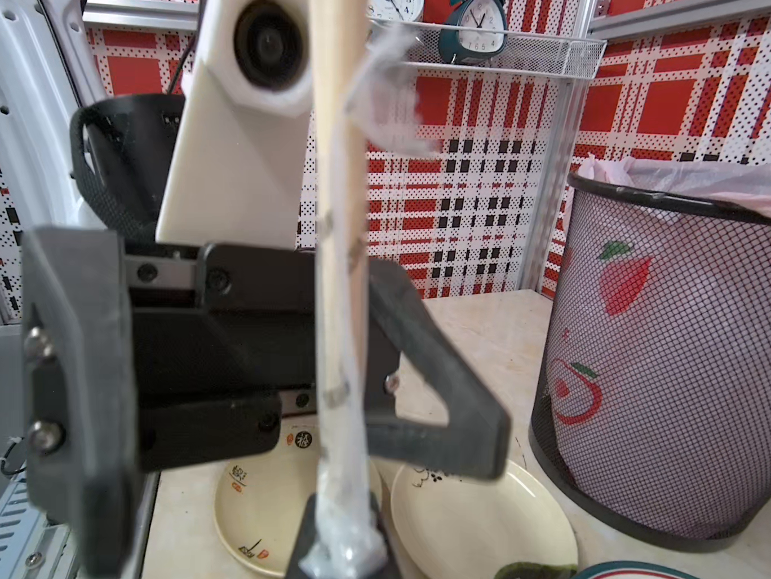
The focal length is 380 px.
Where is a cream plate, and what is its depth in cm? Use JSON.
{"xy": [486, 535], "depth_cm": 32.9}
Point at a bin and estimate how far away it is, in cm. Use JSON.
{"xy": [707, 365], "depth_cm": 26.6}
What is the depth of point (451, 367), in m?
0.10
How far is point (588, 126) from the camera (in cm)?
71.3
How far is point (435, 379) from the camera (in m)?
0.10
